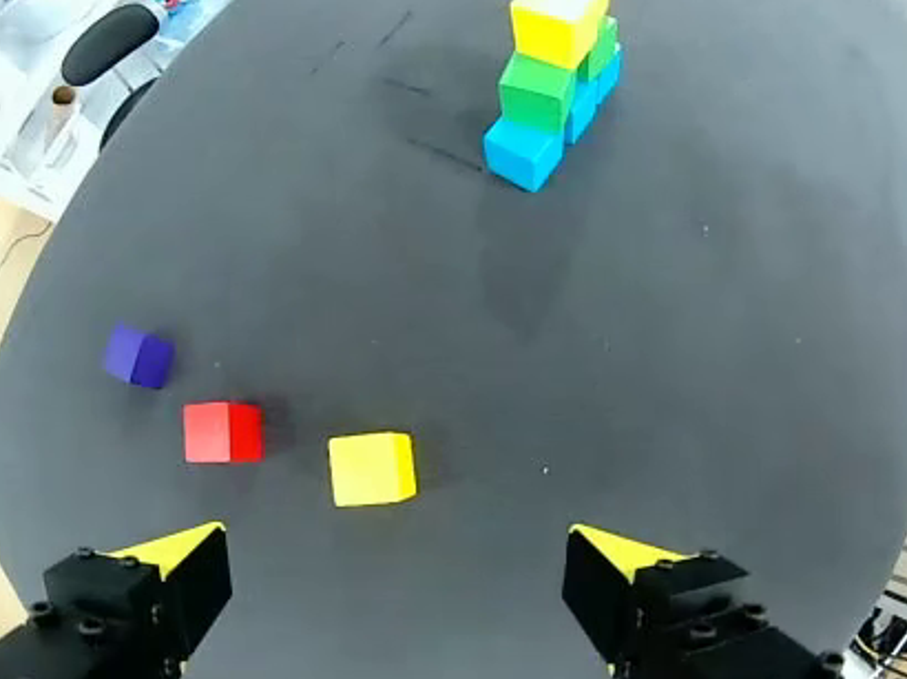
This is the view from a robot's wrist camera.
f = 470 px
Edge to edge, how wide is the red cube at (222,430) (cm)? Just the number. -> 2.9
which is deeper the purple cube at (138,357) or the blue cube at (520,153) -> purple cube
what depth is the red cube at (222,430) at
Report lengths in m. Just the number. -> 0.218
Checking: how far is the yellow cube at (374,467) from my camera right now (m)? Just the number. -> 0.193
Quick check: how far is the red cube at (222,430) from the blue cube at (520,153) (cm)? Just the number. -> 19.8
